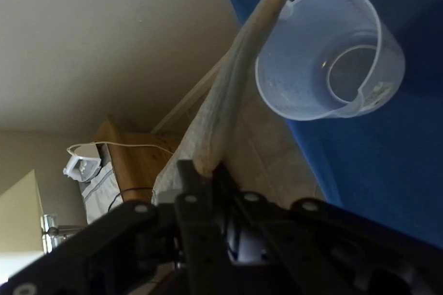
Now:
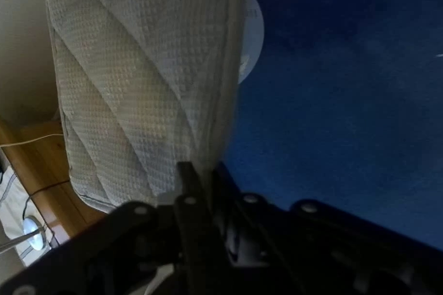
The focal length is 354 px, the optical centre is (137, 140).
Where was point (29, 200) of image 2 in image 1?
[119, 195]
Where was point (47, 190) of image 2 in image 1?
[137, 190]
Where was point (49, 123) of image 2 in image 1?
[149, 135]
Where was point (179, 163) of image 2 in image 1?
moved
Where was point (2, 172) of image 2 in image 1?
[101, 166]
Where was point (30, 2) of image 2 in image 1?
[166, 29]
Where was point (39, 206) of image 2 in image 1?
hidden
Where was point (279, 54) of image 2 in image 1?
[411, 95]
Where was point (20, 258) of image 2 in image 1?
hidden
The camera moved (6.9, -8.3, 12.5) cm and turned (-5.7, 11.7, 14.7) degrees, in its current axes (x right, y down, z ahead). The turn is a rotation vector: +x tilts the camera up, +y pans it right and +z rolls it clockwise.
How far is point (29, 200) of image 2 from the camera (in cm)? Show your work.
Same point in image 1: (119, 195)
Lens distortion: small
Without the rotation = (119, 195) rotated by (5.7, -11.7, -14.7) degrees = (57, 173)
Shift in x = 57 - 29 = 28 px
Pixels from centre = 57 - 137 = -80 px
Depth = (focal length * move right - pixels from centre * move ahead) / shift = (354 * 6.9 - (-80) * 12.5) / 28 = (2442.6 - (-1000)) / 28 = 3442.6 / 28 = 123.0 cm
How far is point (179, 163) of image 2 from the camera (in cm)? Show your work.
Same point in image 1: it moved, so can't triangulate
Depth by eye: about 16.4 cm
